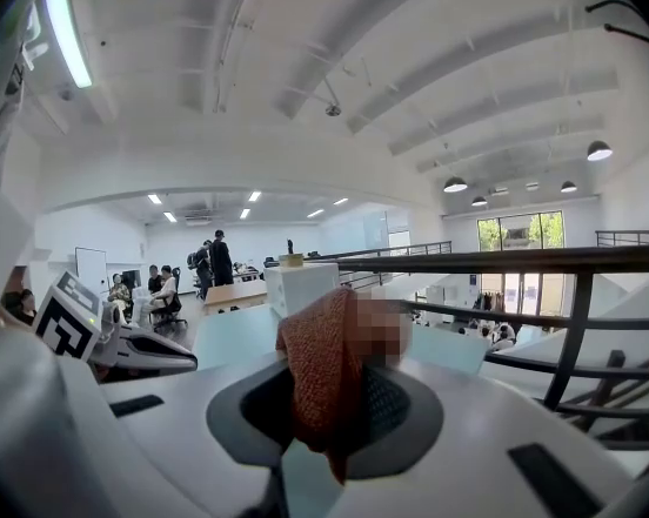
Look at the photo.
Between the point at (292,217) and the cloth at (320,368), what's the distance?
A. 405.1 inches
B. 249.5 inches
B.
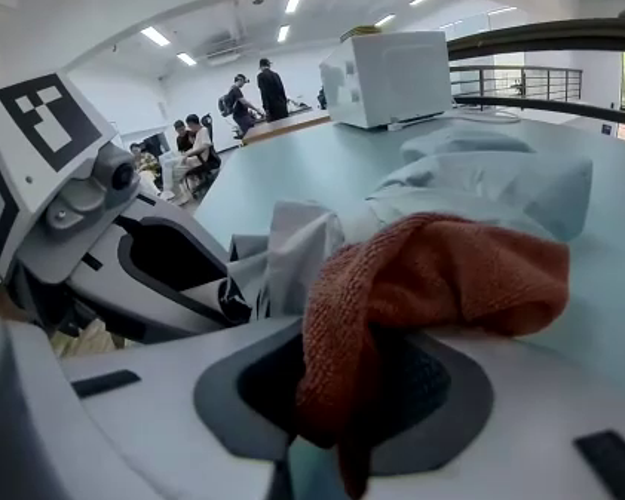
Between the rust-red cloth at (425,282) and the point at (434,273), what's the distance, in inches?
0.2 inches
